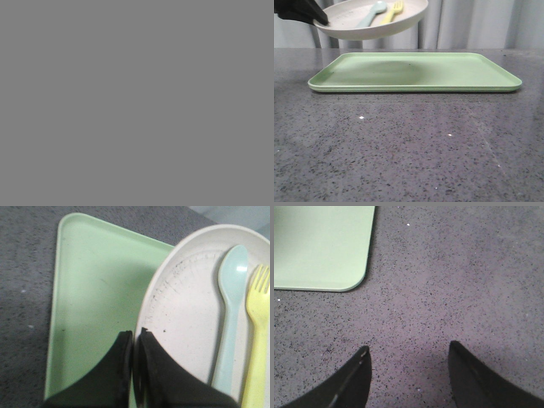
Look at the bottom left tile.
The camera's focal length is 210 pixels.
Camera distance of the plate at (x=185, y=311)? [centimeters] approximately 15.8 cm
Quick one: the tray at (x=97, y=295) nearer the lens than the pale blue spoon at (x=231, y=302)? no
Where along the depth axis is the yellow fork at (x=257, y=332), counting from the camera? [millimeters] approximately 189 mm
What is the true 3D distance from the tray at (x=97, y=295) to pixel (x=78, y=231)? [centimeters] approximately 8.7 cm
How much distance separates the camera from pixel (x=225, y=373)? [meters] approximately 0.165 m
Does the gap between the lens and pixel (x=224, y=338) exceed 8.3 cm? yes
